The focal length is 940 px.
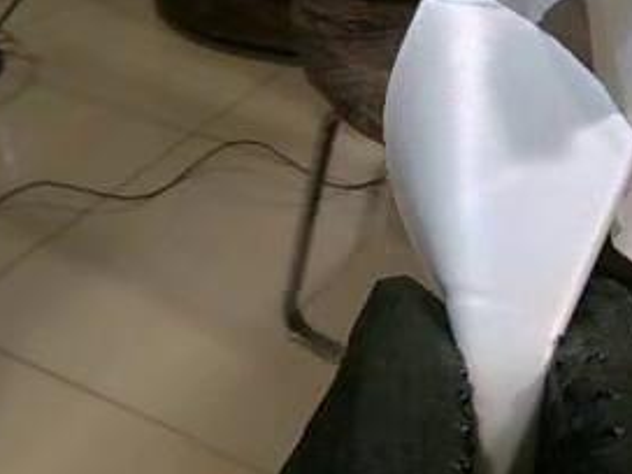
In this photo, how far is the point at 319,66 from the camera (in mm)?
969

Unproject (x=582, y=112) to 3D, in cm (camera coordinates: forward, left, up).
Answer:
(9.7, -2.8, 1.3)

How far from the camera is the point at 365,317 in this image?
8.1 cm

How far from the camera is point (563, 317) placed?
8.0cm

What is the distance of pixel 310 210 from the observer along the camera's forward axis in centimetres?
109.4

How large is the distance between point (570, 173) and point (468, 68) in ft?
0.051

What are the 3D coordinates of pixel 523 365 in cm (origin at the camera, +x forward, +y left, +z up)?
(7.6, -1.7, -1.1)

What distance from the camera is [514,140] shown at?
9.4 centimetres

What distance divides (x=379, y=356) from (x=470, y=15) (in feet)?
0.145

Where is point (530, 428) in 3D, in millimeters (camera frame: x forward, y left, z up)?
(75, -18, -16)

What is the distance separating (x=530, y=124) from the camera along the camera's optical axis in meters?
0.095

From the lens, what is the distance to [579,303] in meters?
0.084

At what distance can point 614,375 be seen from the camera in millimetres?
70

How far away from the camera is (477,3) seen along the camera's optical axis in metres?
0.100
